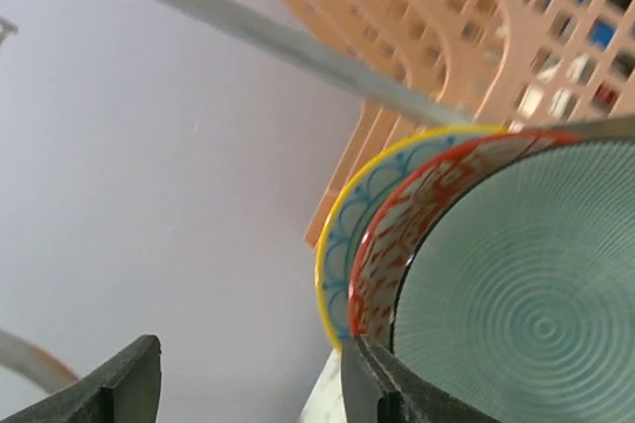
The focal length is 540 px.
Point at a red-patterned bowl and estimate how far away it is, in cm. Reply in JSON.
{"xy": [427, 192], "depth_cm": 19.1}
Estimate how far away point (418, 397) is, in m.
0.095
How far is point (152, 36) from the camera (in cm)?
59.5
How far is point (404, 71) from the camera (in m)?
0.518
